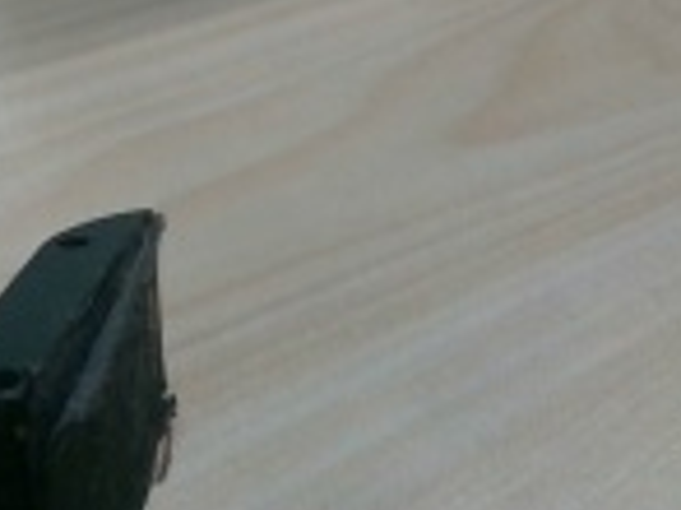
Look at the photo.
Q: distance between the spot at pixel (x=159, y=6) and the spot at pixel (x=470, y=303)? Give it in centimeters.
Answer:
9.7
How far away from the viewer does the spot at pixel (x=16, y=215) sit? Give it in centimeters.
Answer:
16.5
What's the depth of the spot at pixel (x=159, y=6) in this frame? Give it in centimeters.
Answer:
21.1
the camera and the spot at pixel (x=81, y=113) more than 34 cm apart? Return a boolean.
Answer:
False
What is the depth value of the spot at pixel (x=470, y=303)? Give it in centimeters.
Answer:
16.3
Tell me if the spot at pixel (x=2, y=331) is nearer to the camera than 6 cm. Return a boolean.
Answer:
False
